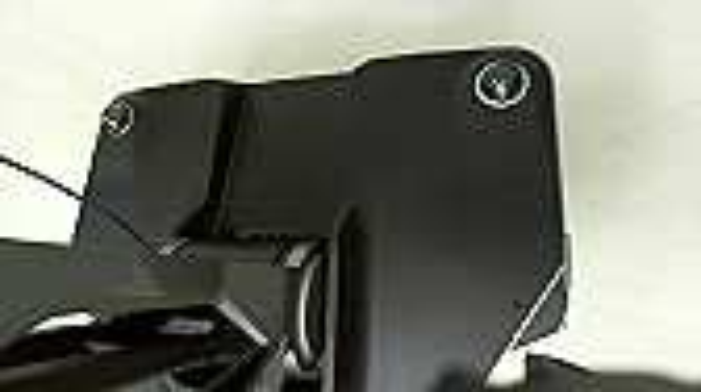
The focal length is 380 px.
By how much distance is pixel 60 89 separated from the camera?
39.20 inches

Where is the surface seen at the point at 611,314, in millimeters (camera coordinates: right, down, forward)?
(404, 185, 581)

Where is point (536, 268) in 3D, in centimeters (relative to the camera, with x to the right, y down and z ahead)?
(18.2, 7.2, 36.7)

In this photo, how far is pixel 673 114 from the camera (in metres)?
0.595

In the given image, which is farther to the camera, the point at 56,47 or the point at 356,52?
the point at 56,47

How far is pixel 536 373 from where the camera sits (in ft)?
0.344

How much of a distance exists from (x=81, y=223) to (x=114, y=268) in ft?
1.376

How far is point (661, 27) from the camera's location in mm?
618

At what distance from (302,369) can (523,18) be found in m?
0.690

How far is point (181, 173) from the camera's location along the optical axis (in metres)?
0.512

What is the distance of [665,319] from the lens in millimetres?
561

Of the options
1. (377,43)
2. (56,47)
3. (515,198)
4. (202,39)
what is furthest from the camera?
(56,47)

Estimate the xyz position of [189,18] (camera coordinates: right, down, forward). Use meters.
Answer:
(-0.383, -0.425, 0.904)

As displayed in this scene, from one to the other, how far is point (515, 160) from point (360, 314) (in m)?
0.227

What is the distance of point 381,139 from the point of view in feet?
1.416

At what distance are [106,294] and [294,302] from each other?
0.521 feet

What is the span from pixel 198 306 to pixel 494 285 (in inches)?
10.75

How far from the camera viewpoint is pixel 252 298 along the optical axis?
0.996 feet

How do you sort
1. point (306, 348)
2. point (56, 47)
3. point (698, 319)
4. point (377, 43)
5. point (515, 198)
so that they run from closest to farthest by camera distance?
point (306, 348) < point (515, 198) < point (698, 319) < point (377, 43) < point (56, 47)

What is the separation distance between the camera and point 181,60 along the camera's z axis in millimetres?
895

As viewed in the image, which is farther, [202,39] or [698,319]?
[202,39]

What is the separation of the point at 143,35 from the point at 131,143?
0.538 m

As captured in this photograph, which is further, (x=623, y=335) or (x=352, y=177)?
(x=623, y=335)
